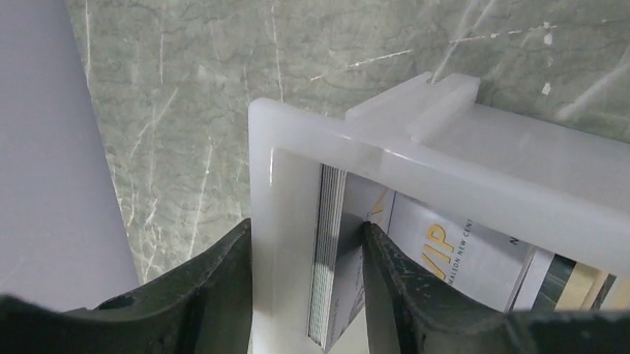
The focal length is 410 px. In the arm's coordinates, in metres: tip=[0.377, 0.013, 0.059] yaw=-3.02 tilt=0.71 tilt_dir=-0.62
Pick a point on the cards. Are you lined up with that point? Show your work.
Cards: at (331, 241)
Spot straight below the gripper: (333, 231)
Offset right in the image: about 0.009 m
Offset up in the image: about 0.006 m, ignoring height (the point only appears below the landing spot because of the viewpoint)
Image right, in the arm's axes = (cos(yaw), sin(yaw)) = (cos(-3.02), sin(-3.02)) = (-0.993, -0.121)
Image up, in the arm's axes = (-sin(yaw), cos(yaw)) = (0.121, -0.993)
Move = offset right * image right + offset up * image up = 0.009 * (-0.993, -0.121) + 0.006 * (0.121, -0.993) = (-0.008, -0.007) m
Goal = tip + move = (0.377, 0.013) + (-0.008, -0.007) = (0.369, 0.006) m
Length of the move = sqrt((-0.008)^2 + (-0.007)^2) = 0.011 m
Lined up (within 0.02 m)? 0.011 < 0.02, so yes
